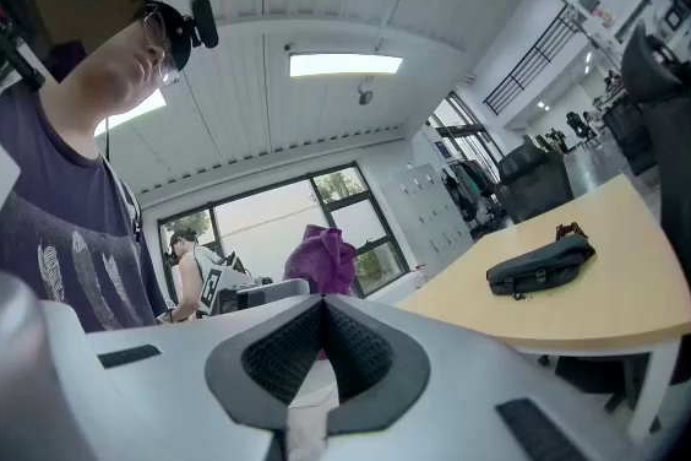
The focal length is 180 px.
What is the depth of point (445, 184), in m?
3.163
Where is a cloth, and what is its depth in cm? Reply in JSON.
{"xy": [324, 259], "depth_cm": 18.0}
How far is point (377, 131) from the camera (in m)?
3.377
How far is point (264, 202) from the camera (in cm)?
287.9
